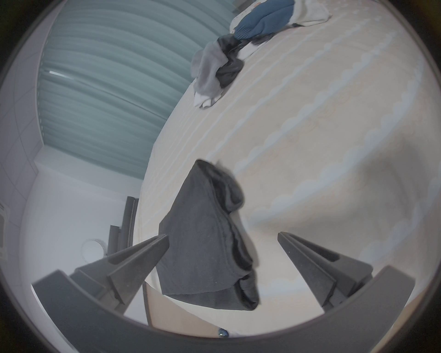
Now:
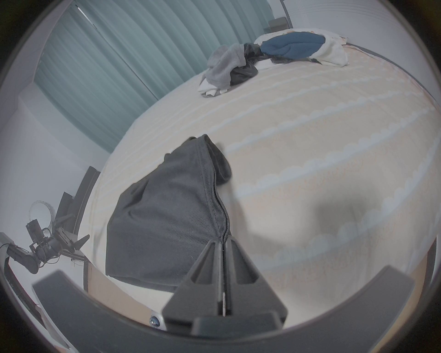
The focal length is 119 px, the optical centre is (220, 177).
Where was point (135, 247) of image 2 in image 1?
[180, 272]
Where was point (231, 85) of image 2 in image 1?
[223, 87]
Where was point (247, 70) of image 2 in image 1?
[232, 66]
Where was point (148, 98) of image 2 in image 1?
[156, 120]
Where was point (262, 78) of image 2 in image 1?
[250, 69]
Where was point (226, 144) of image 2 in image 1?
[233, 162]
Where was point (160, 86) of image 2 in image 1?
[162, 106]
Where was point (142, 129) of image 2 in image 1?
[160, 155]
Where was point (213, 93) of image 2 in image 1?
[209, 103]
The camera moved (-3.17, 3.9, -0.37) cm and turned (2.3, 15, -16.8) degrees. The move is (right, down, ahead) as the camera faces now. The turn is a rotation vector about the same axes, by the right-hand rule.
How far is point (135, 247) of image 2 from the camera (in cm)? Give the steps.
Match in image 1: (180, 272)
Lens distortion: too large to triangulate
Depth by eye ~ 14.5 cm
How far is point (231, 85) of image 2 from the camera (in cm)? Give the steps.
Match in image 1: (223, 87)
Lens distortion: too large to triangulate
Depth by eye ~ 31.5 cm
